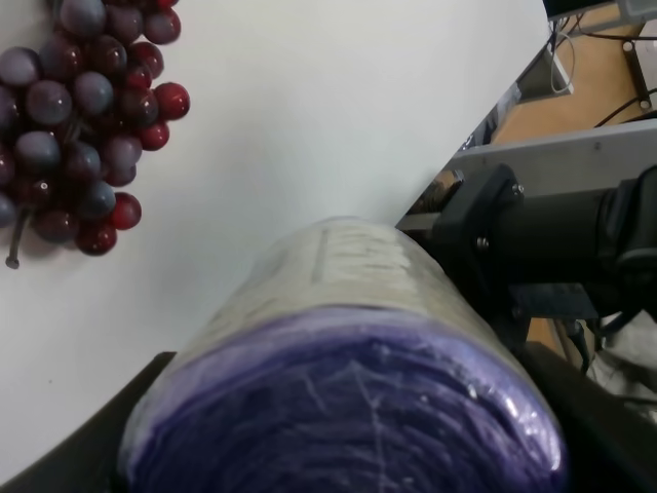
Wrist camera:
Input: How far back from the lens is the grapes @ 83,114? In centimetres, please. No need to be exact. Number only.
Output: 27
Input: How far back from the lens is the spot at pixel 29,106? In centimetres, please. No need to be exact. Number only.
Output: 26
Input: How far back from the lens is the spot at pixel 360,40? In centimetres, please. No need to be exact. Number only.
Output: 48
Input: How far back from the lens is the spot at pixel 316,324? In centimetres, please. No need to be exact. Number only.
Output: 7
